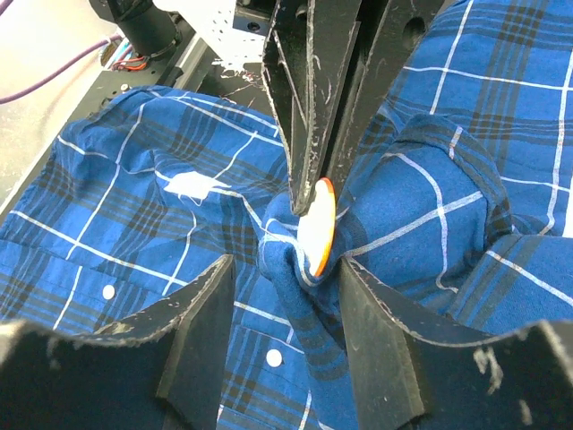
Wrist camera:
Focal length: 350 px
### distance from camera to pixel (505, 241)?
Approximately 19.3 centimetres.

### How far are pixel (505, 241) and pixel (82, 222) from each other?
Approximately 38.7 centimetres.

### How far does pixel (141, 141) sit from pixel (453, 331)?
Approximately 38.7 centimetres.

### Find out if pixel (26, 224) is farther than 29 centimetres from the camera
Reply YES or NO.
YES.

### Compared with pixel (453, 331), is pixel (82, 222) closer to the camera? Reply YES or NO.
NO.

